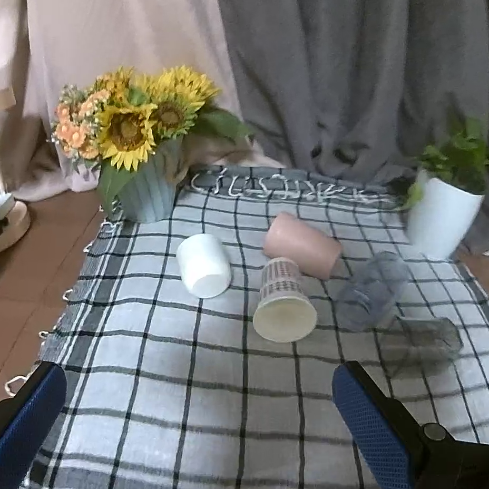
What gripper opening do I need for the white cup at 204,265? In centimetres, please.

6.4 centimetres

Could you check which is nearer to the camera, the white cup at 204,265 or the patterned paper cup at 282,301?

the patterned paper cup

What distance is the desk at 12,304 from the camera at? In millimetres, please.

433 millimetres

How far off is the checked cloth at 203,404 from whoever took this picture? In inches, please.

12.5 inches

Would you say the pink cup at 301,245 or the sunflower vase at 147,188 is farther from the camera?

the sunflower vase

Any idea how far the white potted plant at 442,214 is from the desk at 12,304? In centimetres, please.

71.6 centimetres

